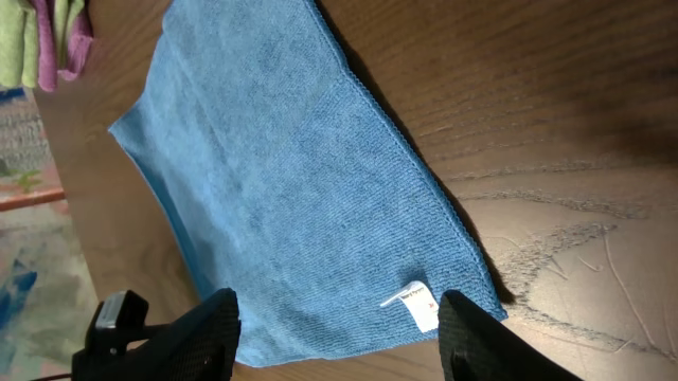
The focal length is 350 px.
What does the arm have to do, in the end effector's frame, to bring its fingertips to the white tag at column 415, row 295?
right: 4.2 centimeters; down: 5.6 centimeters; forward: 7.0 centimeters
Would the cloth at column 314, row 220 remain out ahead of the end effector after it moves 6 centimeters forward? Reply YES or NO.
YES
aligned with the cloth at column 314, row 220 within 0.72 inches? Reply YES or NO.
NO
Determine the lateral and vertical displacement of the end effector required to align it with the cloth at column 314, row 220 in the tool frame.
left: 1.5 centimeters; down: 4.1 centimeters
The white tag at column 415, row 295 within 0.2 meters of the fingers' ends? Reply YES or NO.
YES
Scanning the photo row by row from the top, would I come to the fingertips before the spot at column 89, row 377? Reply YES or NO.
YES
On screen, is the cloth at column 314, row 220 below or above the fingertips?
above
